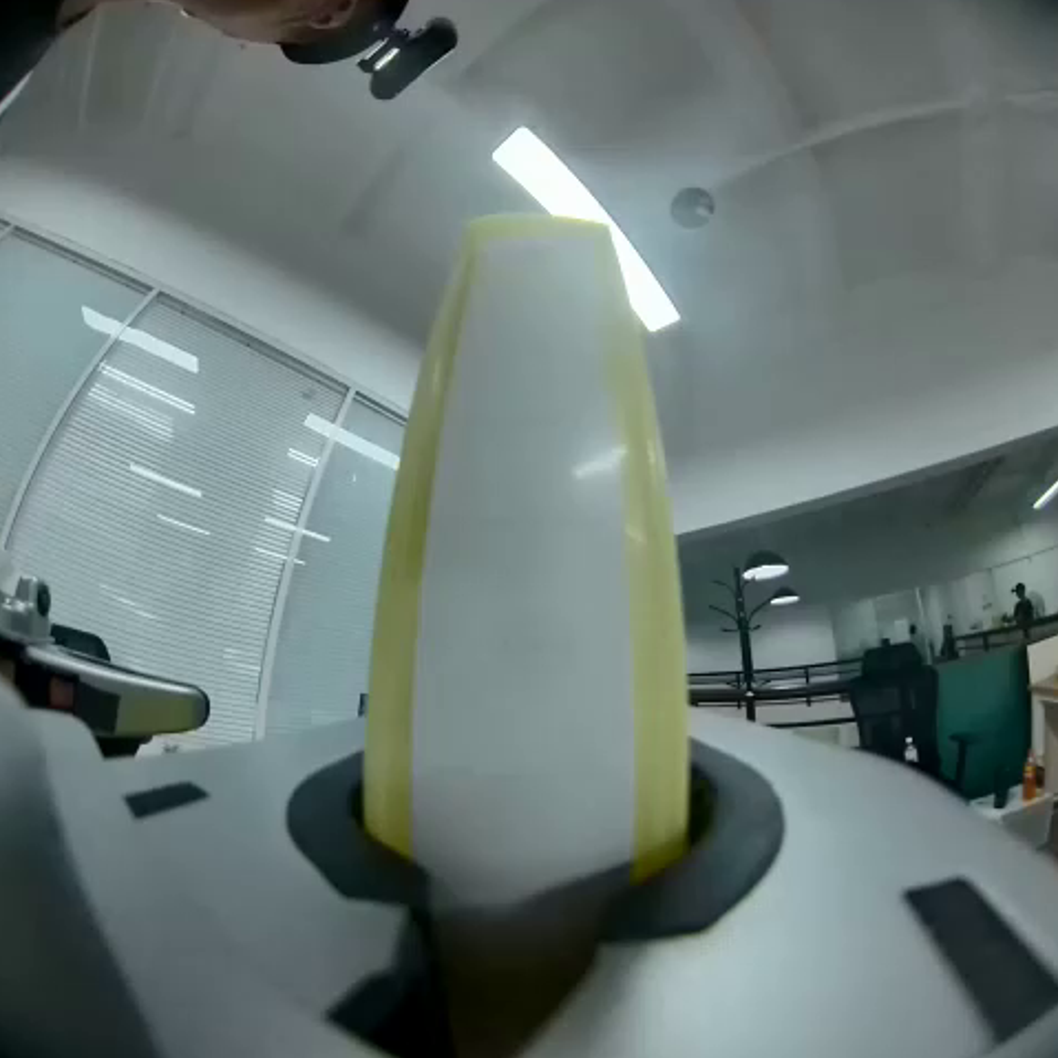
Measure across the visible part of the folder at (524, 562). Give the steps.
Physical size ≈ 6.2 cm
Opposite edges: (383, 562), (676, 562)
Size in pixels = 676 − 383 = 293 px
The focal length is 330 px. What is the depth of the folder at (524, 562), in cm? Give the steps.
Distance = focal length × physical size / size in pixels = 330 × 6.2 / 293 = 7.0 cm
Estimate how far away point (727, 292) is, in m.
2.059
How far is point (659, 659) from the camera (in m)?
0.062
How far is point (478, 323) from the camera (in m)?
0.082
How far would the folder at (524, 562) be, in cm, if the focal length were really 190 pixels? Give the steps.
Distance = focal length × physical size / size in pixels = 190 × 6.2 / 293 = 4.0 cm
